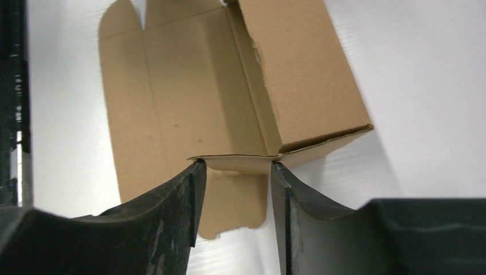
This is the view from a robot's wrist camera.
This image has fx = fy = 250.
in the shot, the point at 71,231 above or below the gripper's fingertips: below
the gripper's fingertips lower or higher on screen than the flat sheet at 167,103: lower
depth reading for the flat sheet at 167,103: 242 millimetres
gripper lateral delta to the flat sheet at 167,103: left: 73 millimetres
